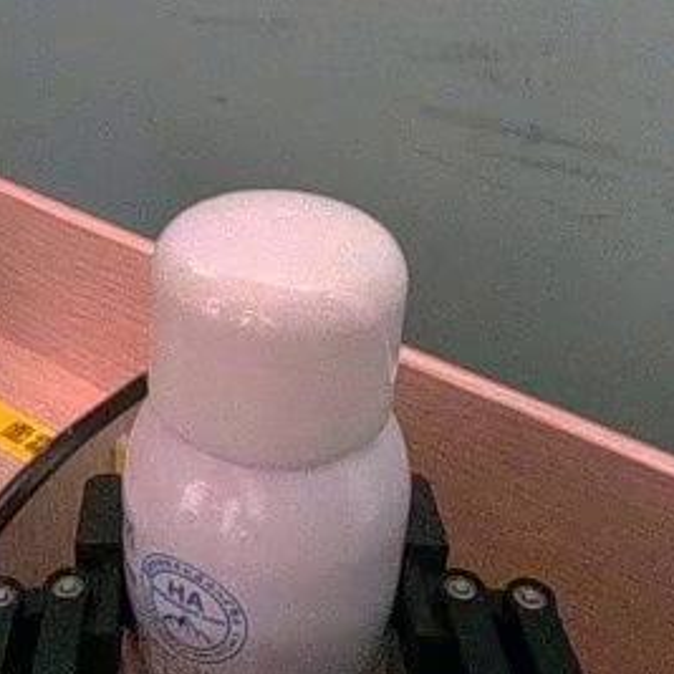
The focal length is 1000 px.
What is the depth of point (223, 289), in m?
0.12
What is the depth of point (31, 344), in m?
0.31
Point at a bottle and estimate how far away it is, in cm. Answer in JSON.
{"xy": [268, 455], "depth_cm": 12.2}
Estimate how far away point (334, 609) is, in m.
0.13
